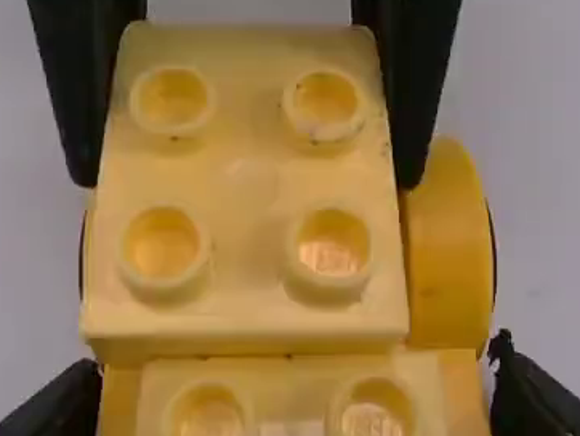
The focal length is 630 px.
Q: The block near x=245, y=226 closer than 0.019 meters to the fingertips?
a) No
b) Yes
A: a
